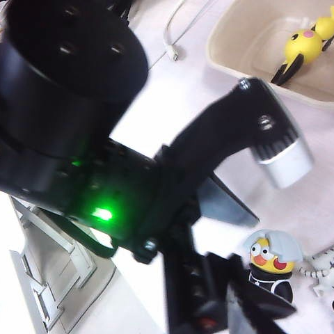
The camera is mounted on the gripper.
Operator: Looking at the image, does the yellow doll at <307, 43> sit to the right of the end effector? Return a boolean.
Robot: true
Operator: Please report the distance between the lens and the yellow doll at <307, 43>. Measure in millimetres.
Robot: 282 mm
